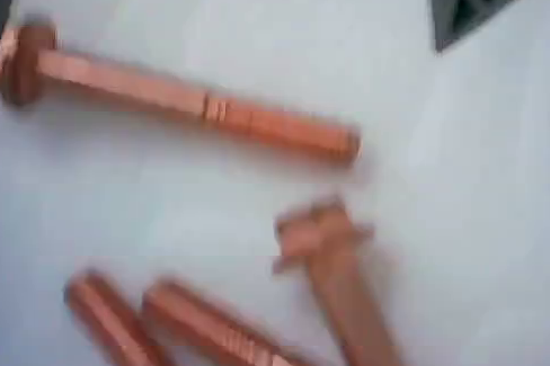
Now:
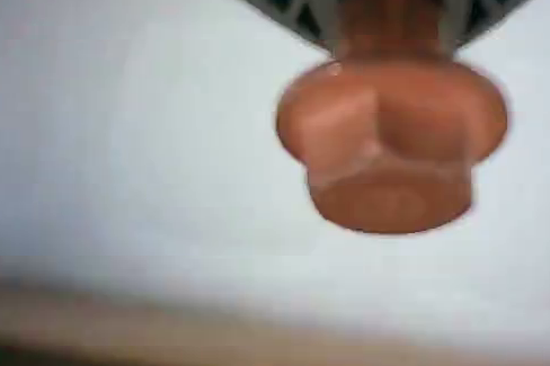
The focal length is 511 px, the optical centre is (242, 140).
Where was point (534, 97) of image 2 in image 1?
out of view
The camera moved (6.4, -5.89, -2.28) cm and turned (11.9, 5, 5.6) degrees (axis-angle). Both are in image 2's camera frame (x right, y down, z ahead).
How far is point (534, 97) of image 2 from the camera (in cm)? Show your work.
Same point in image 1: out of view, so can't triangulate
Depth by eye ≈ 25.5 cm
